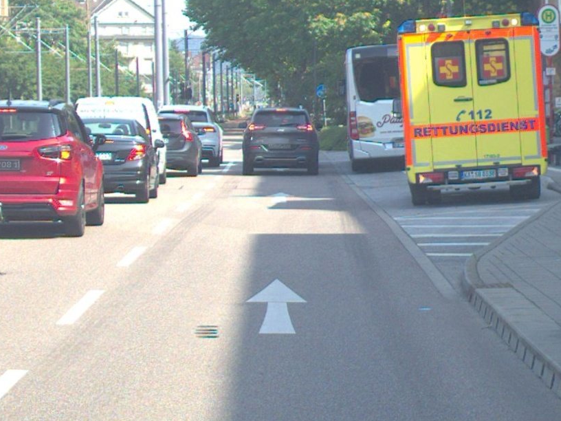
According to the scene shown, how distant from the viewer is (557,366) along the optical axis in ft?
44.4

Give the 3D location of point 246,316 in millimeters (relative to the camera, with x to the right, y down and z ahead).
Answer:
(-252, 789, 17704)

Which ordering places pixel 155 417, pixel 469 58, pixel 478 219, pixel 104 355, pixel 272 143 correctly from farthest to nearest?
pixel 272 143, pixel 469 58, pixel 478 219, pixel 104 355, pixel 155 417

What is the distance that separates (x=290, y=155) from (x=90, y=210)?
2879 centimetres

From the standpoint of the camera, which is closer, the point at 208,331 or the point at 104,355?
the point at 104,355

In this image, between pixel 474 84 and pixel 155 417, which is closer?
pixel 155 417

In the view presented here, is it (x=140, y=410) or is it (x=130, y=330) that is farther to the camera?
(x=130, y=330)

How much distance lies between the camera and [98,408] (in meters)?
12.3

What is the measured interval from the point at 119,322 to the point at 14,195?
33.9 feet

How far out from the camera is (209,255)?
24511 mm

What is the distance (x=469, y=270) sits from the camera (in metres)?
22.7

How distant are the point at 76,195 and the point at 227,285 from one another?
22.1ft

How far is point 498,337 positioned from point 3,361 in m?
3.66

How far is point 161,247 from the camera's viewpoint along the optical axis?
1007 inches

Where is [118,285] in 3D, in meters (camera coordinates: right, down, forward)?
(-1.40, 0.65, 20.52)

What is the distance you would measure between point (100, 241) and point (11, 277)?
579cm

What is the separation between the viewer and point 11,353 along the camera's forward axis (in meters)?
14.9

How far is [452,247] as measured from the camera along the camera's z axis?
25.8m

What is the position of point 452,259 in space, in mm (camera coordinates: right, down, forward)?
(1749, 495, 23987)

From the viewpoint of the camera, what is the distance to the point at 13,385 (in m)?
13.3

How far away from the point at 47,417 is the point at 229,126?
5075cm

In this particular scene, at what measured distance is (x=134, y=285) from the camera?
20.6m

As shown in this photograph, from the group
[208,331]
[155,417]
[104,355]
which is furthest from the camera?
[208,331]
